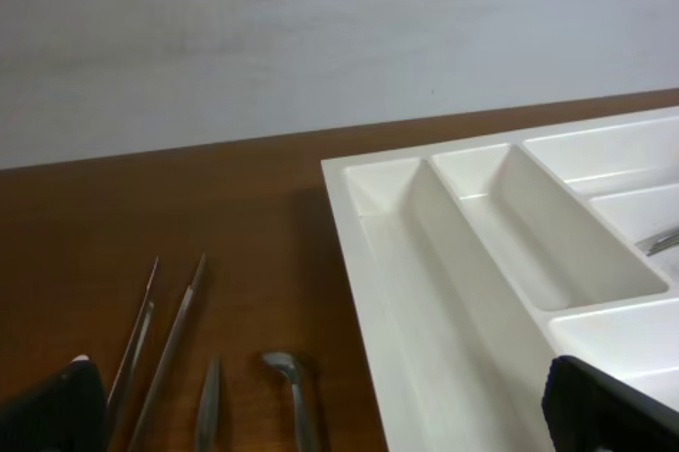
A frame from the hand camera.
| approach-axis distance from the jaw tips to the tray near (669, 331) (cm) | 13.1 |
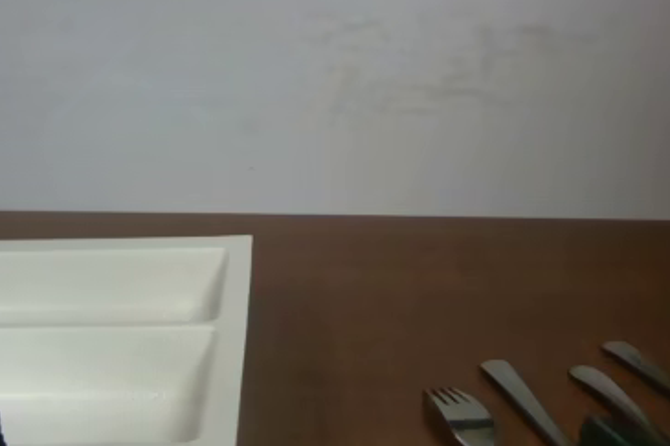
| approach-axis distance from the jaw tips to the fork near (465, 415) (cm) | 20.6 |
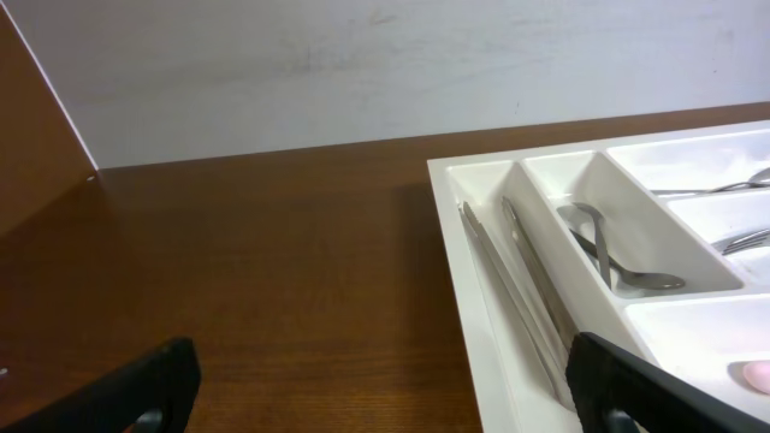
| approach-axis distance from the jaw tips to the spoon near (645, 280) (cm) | 18.1 |
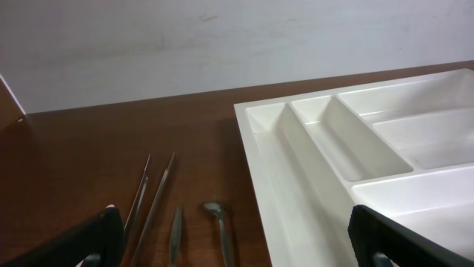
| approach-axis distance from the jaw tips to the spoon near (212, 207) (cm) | 15.9 |
